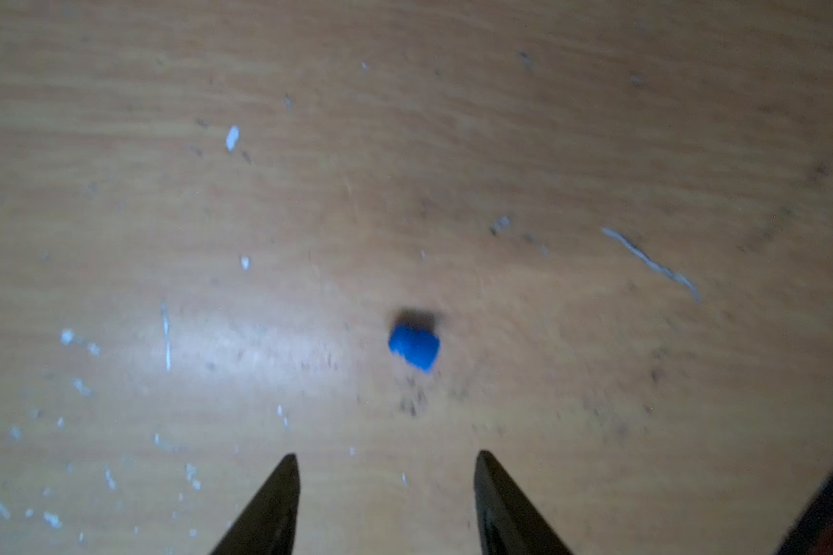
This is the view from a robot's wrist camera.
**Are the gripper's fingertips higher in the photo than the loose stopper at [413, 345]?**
no

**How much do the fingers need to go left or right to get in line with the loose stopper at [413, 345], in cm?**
right by 1.4cm

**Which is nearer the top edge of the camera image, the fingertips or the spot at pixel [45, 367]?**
the spot at pixel [45, 367]

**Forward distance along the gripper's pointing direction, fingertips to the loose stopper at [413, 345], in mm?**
52mm

